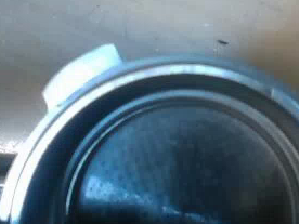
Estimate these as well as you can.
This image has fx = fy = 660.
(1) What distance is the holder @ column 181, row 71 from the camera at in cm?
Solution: 10.8
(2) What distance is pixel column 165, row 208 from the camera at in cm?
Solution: 12.2
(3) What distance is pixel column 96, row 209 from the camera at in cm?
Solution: 12.2
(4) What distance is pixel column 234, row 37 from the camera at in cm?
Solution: 27.1
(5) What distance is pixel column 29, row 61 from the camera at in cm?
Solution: 28.9
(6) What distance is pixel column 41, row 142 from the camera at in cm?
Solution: 10.5
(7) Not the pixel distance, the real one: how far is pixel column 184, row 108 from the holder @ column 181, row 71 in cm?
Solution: 1.5
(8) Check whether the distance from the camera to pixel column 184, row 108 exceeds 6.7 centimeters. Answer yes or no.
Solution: Yes
